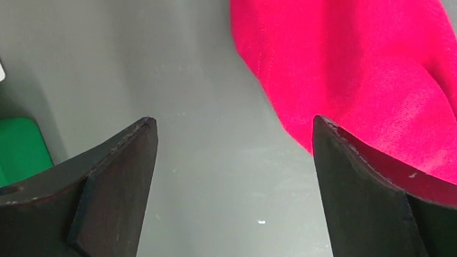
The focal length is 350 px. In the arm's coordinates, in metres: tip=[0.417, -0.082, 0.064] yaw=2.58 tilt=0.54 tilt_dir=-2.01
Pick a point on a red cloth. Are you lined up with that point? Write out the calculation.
Red cloth: at (344, 33)
Going straight down, the gripper lands at: (240, 88)
Gap right in the picture ≈ 0.049 m
Gap up in the picture ≈ 0.033 m
Picture right, in the arm's axes = (cos(yaw), sin(yaw)) = (cos(2.58), sin(2.58)) = (-0.846, 0.533)
Picture up, in the arm's axes = (-sin(yaw), cos(yaw)) = (-0.533, -0.846)
Move = gap right × picture right + gap up × picture up = 0.049 × (-0.846, 0.533) + 0.033 × (-0.533, -0.846) = (-0.059, -0.002) m
Goal = tip + move = (0.417, -0.082) + (-0.059, -0.002) = (0.358, -0.084) m
Length of the move = √((-0.059)² + (-0.002)²) = 0.059 m
Lined up (within 0.02 m)? 0.059 ≥ 0.02, so no
